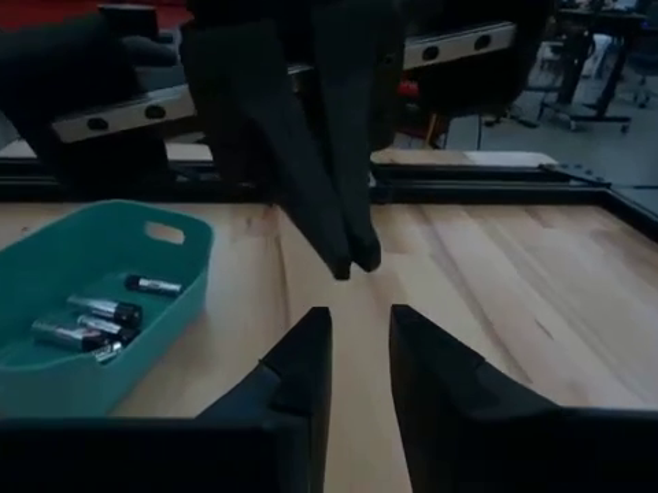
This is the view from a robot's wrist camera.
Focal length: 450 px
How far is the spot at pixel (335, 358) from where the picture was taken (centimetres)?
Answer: Roughly 28.6 centimeters from the viewpoint.
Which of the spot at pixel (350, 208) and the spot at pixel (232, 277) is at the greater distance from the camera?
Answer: The spot at pixel (232, 277) is further.
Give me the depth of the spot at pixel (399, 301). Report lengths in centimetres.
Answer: About 34.3 centimeters from the camera.
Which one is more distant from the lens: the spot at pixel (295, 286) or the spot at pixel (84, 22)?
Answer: The farther one is the spot at pixel (295, 286).
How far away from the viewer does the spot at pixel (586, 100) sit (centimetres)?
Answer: It's roughly 422.9 centimeters from the lens.
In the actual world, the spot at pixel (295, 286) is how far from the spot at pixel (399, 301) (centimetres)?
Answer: Close to 8.1 centimeters.
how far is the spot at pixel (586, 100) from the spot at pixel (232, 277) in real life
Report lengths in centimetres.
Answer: Looks like 479.7 centimeters.
